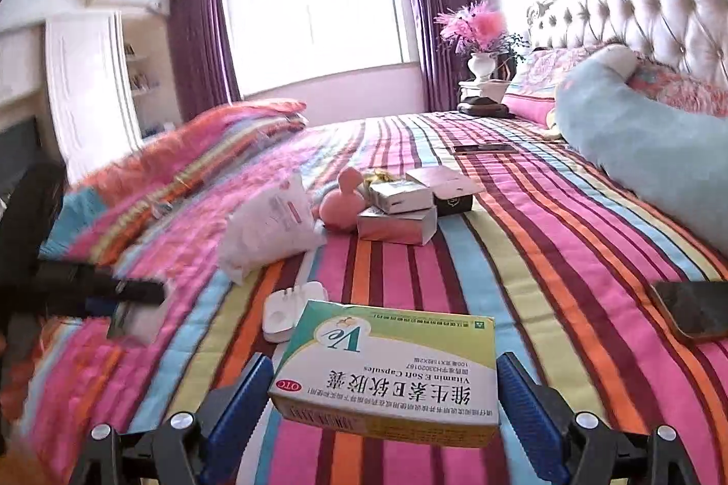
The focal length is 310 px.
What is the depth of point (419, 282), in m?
0.28
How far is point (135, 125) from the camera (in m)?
1.70
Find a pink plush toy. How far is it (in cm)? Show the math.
Location: (342, 205)
Opposite edges: (330, 228), (361, 174)
Apparent size = √((361 − 330)² + (228 − 174)²) = 62 px
Physical size ≈ 7.4 cm
Distance from the camera = focal length × physical size ÷ apparent size = 310 × 7.4 ÷ 62 = 37.0 cm
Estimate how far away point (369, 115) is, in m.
2.54
